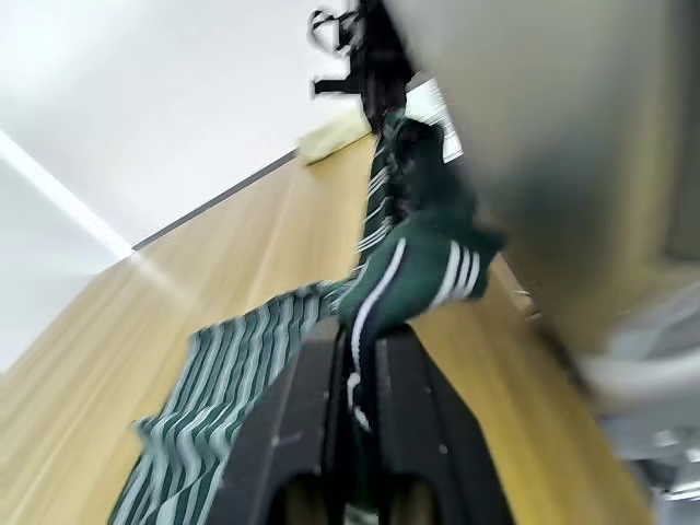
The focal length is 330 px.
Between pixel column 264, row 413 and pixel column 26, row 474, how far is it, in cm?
49.8 centimetres.

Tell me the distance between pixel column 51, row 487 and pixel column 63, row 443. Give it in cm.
5.5 centimetres.

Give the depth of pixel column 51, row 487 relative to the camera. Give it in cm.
32.9 centimetres.

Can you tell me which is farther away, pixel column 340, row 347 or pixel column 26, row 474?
Pixel column 26, row 474.

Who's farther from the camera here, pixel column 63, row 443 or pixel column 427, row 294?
Pixel column 63, row 443.

